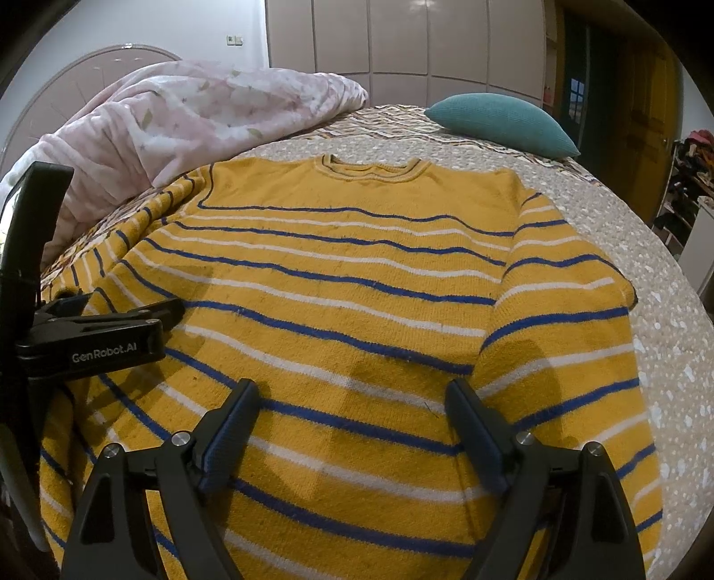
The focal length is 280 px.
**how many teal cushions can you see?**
just one

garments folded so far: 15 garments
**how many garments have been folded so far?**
15 garments have been folded so far.

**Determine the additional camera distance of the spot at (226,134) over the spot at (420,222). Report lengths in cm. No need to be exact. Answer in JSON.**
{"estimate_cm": 25}

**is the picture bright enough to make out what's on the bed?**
yeah, the light is good enough to see everything on the bed clearly.

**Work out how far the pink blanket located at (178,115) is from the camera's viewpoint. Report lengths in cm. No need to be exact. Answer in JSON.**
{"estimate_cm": 37}

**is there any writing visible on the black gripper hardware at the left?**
yes, there's some white lettering on it.

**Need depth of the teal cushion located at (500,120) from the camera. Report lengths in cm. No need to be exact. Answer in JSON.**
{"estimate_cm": 50}

